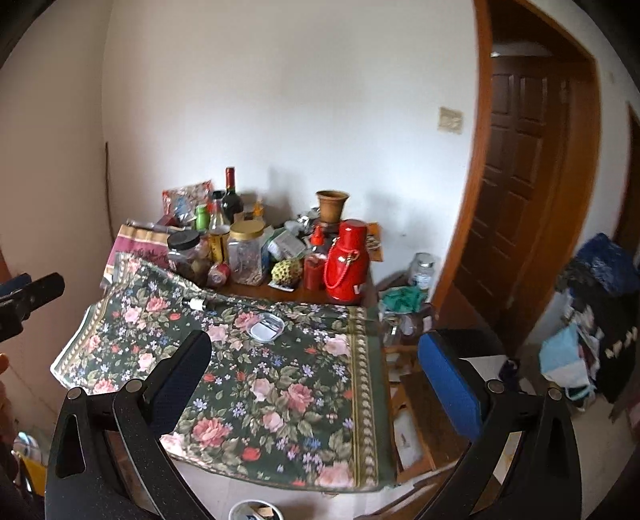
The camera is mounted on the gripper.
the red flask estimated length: 7.9 inches.
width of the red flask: 3.9 inches.
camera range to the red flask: 21.0 inches.
